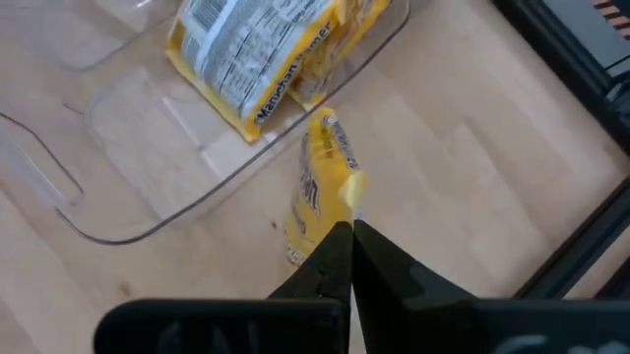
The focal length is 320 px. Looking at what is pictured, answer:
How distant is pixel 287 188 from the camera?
0.289 metres

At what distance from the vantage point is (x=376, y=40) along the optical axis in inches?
12.94

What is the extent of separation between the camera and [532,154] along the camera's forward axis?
0.327 metres

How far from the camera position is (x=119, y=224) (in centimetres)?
26.4

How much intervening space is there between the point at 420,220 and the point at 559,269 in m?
0.137

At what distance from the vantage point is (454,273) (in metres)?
0.294

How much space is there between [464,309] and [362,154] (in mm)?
271

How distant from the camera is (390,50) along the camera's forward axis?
32.9 centimetres

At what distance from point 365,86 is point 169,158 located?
197 mm

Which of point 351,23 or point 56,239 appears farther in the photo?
point 56,239

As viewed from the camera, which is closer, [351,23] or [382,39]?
[351,23]

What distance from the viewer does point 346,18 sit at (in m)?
0.227

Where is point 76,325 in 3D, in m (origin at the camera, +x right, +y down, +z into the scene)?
(-0.188, 0.115, 0.246)

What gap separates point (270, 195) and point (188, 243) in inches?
3.14

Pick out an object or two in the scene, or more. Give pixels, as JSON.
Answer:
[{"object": "yellow packet", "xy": [320, 190]}]

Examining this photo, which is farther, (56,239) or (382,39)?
(382,39)

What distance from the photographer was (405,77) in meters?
0.325

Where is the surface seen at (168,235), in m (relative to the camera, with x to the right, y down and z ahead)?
(-0.125, 0.047, 0.268)
